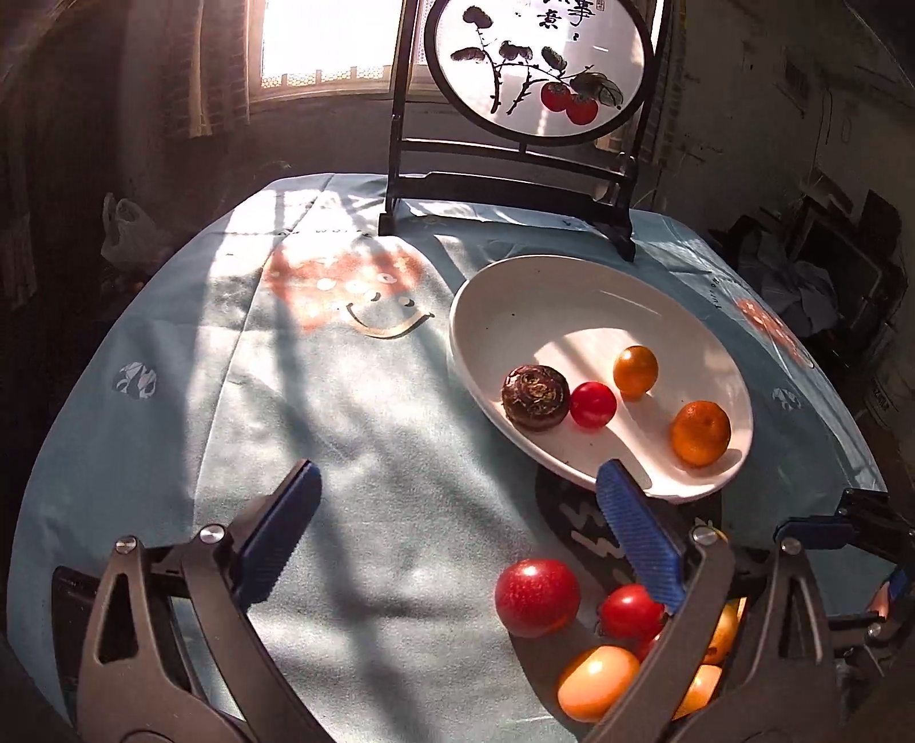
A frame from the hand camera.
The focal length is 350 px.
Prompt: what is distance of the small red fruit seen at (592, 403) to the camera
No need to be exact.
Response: 8 in.

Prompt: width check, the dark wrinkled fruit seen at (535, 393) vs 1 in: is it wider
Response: Yes.

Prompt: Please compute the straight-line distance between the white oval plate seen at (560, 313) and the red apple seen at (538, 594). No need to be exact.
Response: 10 in.

